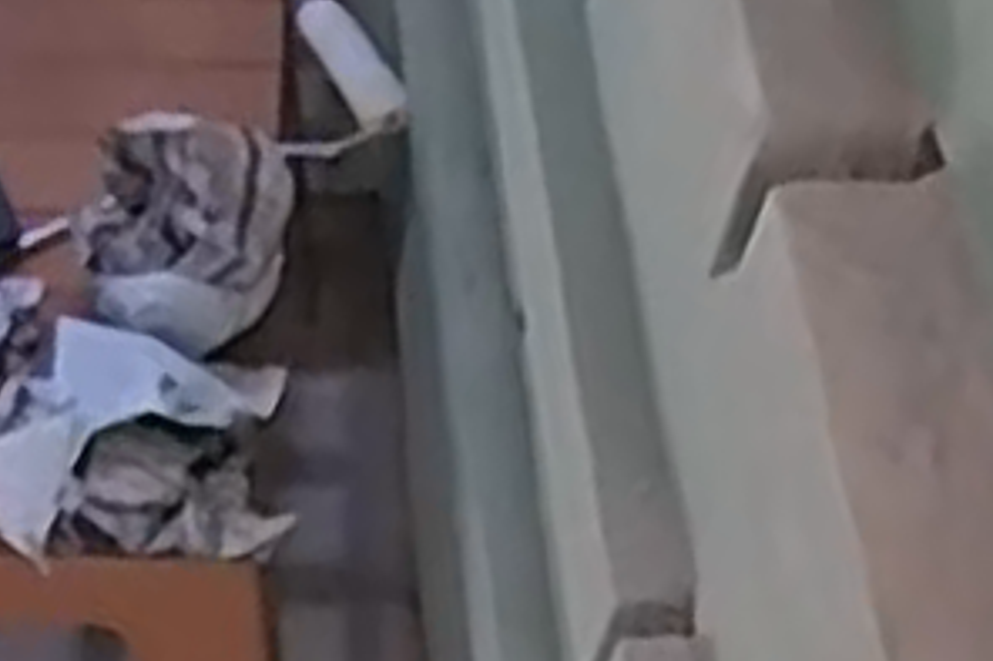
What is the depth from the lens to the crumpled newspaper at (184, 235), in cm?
118.8
